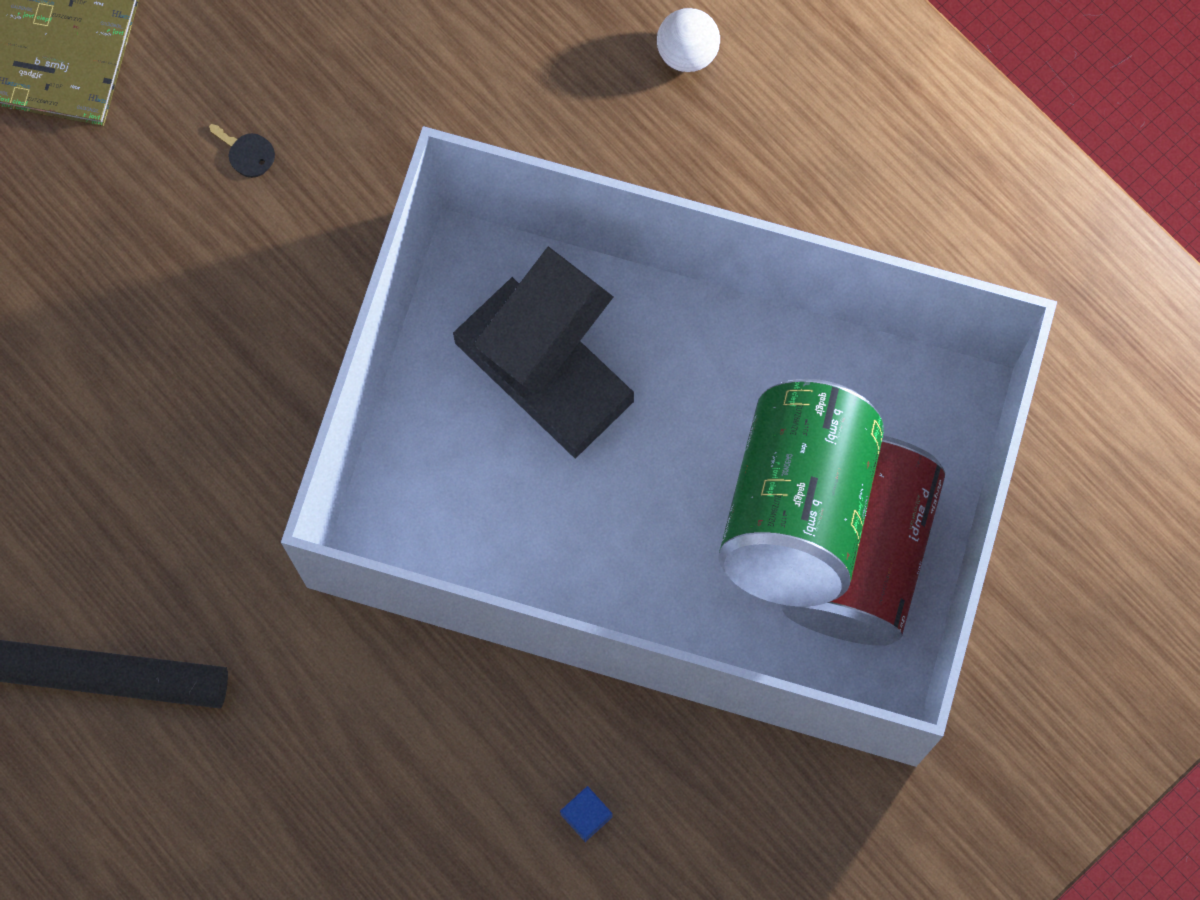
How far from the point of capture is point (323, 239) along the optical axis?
59.84 inches

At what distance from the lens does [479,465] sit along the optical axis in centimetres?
147.8

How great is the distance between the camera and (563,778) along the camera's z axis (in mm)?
1430

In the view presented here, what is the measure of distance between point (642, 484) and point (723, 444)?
0.056m

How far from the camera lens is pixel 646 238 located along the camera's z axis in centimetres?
146.5

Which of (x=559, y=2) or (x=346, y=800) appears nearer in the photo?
(x=346, y=800)

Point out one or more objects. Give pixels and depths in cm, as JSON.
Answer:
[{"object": "key", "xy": [247, 152], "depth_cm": 153.2}, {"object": "ball", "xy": [688, 40], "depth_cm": 151.4}]

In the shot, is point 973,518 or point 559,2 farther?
point 559,2

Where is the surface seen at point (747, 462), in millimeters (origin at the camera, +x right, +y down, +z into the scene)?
(82, 7, 1350)

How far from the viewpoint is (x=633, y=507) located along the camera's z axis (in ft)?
4.823

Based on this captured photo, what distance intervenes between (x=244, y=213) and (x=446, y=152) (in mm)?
168

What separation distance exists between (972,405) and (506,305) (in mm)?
294

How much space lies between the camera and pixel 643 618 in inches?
57.16

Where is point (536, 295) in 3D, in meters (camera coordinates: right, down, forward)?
(-0.038, -0.092, 1.436)

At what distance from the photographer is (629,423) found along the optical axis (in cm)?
148.4

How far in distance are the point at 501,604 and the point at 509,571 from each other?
125 mm

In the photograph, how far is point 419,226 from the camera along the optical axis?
1.462 metres
